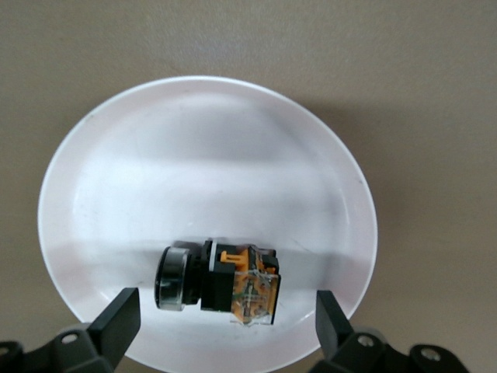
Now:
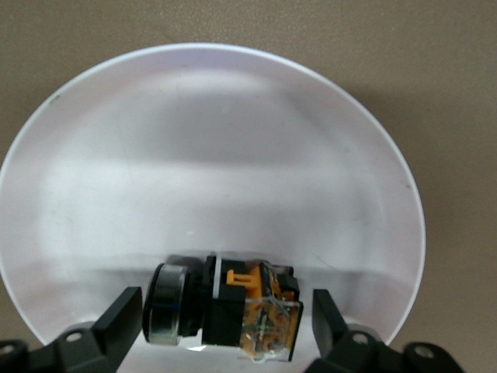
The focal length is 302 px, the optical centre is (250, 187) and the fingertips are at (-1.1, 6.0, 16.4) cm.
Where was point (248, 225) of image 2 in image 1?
[238, 215]
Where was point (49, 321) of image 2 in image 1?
[76, 292]
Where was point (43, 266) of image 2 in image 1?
[72, 249]
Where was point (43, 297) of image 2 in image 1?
[72, 273]
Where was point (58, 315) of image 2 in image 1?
[83, 289]
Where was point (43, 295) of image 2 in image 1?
[72, 272]
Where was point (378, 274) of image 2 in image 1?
[344, 255]
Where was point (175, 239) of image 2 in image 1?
[179, 227]
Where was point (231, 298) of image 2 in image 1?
[223, 271]
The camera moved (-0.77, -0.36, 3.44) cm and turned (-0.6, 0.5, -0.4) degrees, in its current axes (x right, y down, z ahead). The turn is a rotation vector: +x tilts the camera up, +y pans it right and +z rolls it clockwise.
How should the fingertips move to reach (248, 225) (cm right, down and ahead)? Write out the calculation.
Same point in image 1: (238, 215)
Lens distortion: small
With the camera's turn undone = (238, 215) rotated by (0.6, -0.5, 0.4) degrees = (235, 212)
Shift in x = 235 - 248 = -13 px
Pixels from centre = 235 - 250 = -15 px
Depth = (focal length * move right - pixels from centre * move ahead) / shift = (302 * (-0.77) - (-15) * 3.44) / (-13) = (-232.54 - (-51.6)) / (-13) = -180.94 / (-13) = 13.9 cm
Right of the camera = (x - centre x) * depth / focal length = (248 - 250) * 13.9 / 302 = -0.1 cm
Down from the camera = (y - centre y) * depth / focal length = (225 - 187) * 13.9 / 302 = 1.7 cm
From the fingertips = (right, down, depth) - fingertips = (-0.1, 1.7, 13.9) - (-1.1, 6.0, 16.4) = (1.0, -4.3, -2.5) cm
Between the fingers? no
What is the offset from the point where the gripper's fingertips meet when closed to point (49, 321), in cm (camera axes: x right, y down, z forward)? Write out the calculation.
Same point in image 1: (76, 292)
Lens distortion: small
With the camera's turn undone = (76, 292) rotated by (0.6, -0.5, 0.4) degrees = (72, 288)
Shift in y = 288 - 321 = -33 px
Pixels from centre = 288 - 187 = 101 px
Depth = (focal length * move down - pixels from centre * move ahead) / shift = (302 * (-0.36) - 101 * 3.44) / (-33) = (-108.72 - 347.44) / (-33) = -456.16 / (-33) = 13.8 cm
Right of the camera = (x - centre x) * depth / focal length = (49 - 250) * 13.8 / 302 = -9.2 cm
Down from the camera = (y - centre y) * depth / focal length = (321 - 187) * 13.8 / 302 = 6.1 cm
From the fingertips = (right, down, depth) - fingertips = (-9.2, 6.1, 13.8) - (-1.1, 6.0, 16.4) = (-8.1, 0.1, -2.6) cm
Between the fingers? no
